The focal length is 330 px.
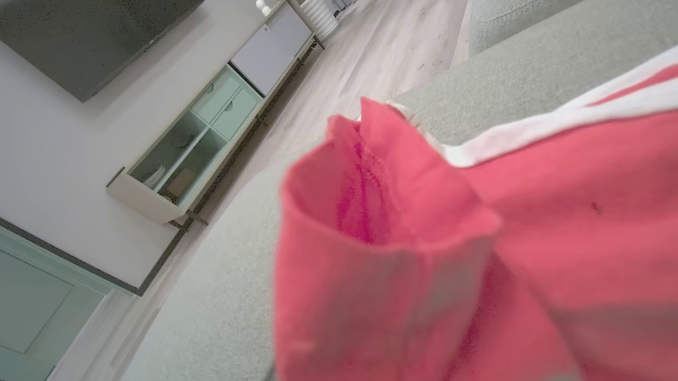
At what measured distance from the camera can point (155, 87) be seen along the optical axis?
7.392 feet

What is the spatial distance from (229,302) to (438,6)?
1786 mm

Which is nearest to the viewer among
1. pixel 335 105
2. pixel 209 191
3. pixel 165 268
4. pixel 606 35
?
pixel 606 35

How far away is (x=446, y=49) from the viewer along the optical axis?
4.139ft

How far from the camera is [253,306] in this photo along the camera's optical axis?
267 mm

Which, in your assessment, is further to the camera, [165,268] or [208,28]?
[208,28]

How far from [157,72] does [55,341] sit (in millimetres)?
1882

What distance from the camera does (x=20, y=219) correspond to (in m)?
1.672

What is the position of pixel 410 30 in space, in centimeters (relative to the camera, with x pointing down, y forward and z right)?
(-82.5, 170.2, 37.1)

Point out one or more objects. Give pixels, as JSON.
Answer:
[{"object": "red cloth", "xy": [534, 245]}]

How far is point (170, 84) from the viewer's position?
2319 mm

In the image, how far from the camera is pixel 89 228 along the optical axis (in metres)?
1.851

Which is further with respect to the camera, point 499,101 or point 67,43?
point 67,43

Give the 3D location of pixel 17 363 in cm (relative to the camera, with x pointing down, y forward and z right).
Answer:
(106.7, 197.8, -199.1)

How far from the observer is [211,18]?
2636 mm

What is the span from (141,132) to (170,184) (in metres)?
0.422

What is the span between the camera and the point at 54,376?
211.7 centimetres

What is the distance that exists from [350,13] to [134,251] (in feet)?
9.036
